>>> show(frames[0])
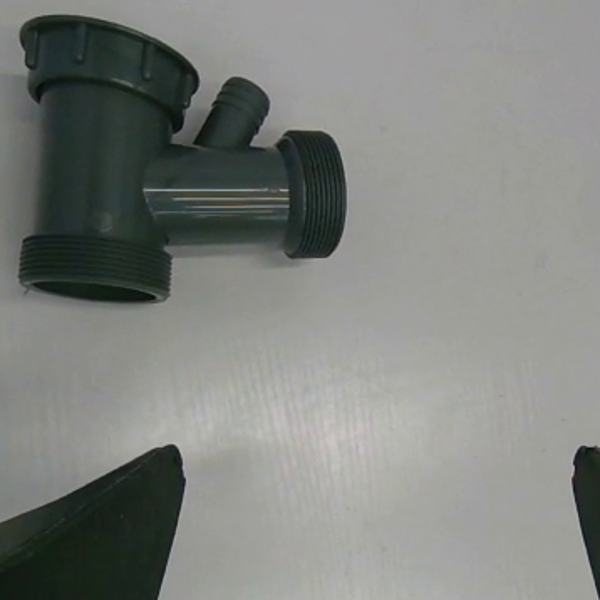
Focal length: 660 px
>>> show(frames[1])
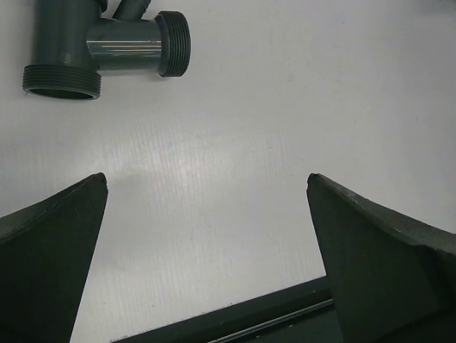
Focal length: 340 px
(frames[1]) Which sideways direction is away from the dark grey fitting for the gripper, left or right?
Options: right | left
right
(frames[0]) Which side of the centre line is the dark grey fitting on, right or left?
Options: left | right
left
